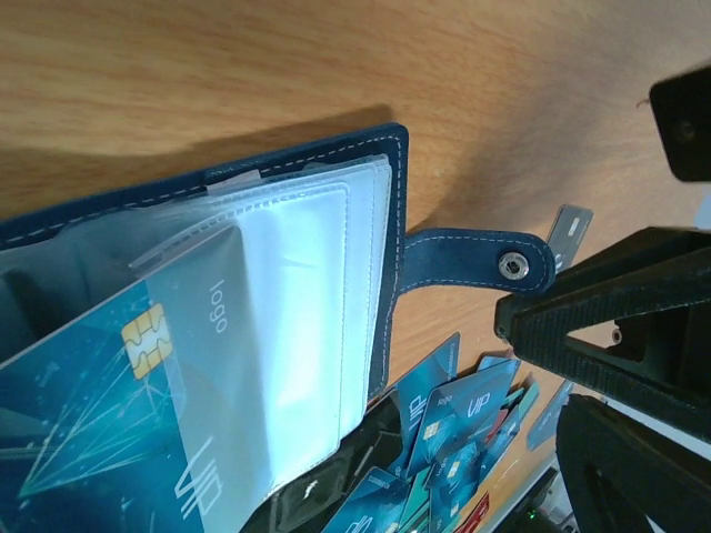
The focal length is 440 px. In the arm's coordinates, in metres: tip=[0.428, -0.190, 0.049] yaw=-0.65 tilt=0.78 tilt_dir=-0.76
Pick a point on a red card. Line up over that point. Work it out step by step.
Red card: at (480, 511)
Going straight down, the gripper lands at: (289, 361)
Gap right in the picture ≈ 0.205 m
Gap up in the picture ≈ -0.334 m
Picture right, in the arm's axes = (cos(yaw), sin(yaw)) = (cos(-0.65), sin(-0.65)) = (0.796, -0.605)
Picture up, in the arm's axes = (-sin(yaw), cos(yaw)) = (0.605, 0.796)
Move = gap right × picture right + gap up × picture up = 0.205 × (0.796, -0.605) + (-0.334) × (0.605, 0.796) = (-0.039, -0.390) m
New position = tip + move = (0.428, -0.190) + (-0.039, -0.390) = (0.389, -0.580) m
Distance to move = √((-0.039)² + (-0.390)²) = 0.392 m
Lined up before the move (within 0.02 m)? 0.392 ≥ 0.02, so no
